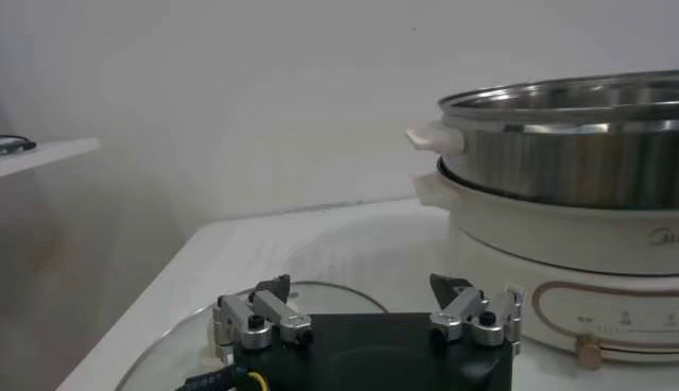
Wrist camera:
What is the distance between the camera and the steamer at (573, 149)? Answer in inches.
The depth is 9.6in.
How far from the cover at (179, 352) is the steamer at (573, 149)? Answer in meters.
Best guess: 0.416m.
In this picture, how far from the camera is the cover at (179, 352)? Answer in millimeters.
The camera is 375mm from the cover at (179, 352).
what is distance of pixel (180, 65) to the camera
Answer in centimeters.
It's roughly 64.0cm from the lens.
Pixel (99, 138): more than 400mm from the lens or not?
yes
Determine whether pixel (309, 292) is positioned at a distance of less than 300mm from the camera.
no
